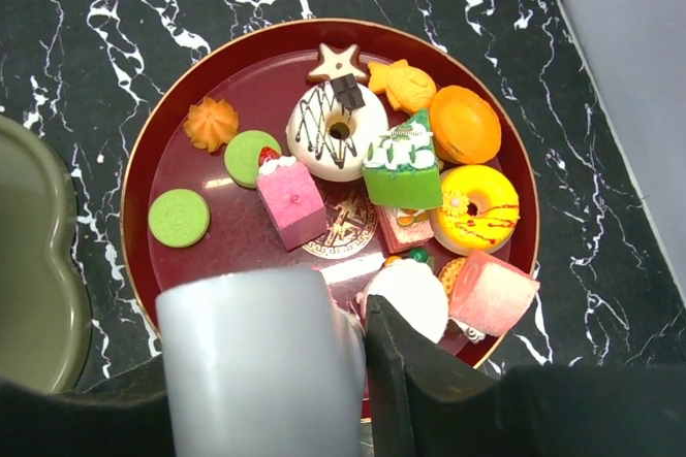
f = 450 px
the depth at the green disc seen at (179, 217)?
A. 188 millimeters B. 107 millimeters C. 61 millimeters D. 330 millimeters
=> D.
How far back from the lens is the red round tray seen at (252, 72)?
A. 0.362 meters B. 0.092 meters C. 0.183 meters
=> A.
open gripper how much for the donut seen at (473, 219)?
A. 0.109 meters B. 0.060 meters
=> B.
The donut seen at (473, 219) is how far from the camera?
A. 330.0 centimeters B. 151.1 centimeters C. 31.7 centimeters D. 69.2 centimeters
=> C.
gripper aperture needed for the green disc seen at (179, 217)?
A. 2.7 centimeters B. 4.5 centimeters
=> B.
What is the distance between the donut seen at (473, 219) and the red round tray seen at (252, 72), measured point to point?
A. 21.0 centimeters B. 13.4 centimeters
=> A.
